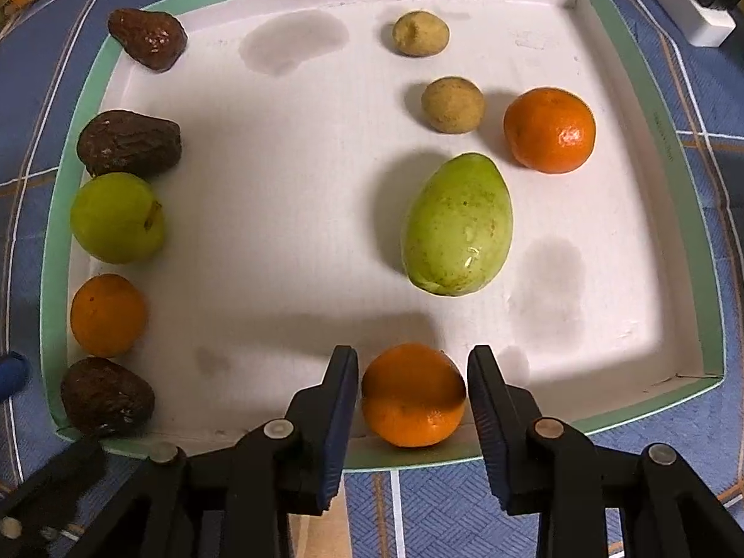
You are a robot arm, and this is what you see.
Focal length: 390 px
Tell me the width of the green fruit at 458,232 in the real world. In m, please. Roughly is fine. 0.03 meters
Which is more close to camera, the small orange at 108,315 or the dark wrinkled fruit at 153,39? the small orange
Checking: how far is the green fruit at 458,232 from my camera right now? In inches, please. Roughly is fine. 5 inches
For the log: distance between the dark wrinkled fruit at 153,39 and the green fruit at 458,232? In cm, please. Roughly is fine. 19 centimeters
